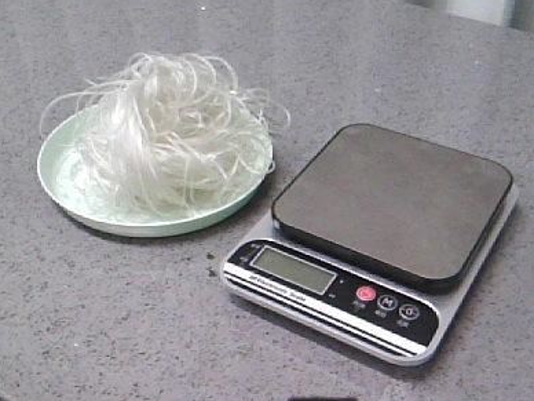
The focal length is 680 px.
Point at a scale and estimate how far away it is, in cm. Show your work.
Pixel: (369, 250)
Edge pixels: (288, 187), (471, 284)
Size in the image = √((471 - 288)² + (284 - 187)²) = 207 px
Physical size ≈ 14.1 cm
Distance = focal length × physical size / size in the image = 680 × 14.1 / 207 = 46.3 cm
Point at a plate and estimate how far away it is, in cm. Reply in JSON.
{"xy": [58, 156], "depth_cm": 54.8}
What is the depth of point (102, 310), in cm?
44.2
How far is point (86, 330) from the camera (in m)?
0.43
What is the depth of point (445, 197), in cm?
47.1
